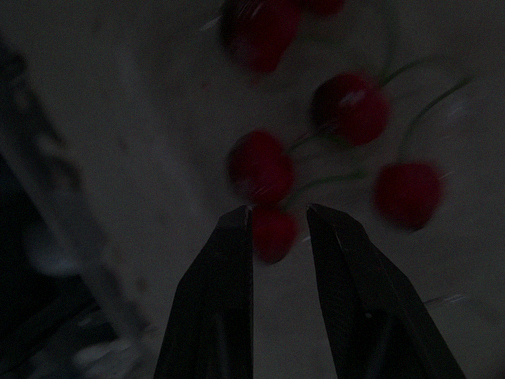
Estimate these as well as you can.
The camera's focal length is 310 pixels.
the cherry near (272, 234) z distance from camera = 13.2cm.
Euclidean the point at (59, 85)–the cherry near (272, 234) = 11.9cm.
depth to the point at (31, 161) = 15.6cm.
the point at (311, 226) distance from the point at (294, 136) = 5.0cm.
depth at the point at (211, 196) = 15.1cm.
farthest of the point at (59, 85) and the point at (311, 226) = The point at (59, 85).
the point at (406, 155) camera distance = 13.6cm.
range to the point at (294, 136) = 13.9cm.
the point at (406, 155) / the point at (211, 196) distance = 9.0cm.
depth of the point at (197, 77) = 13.6cm.
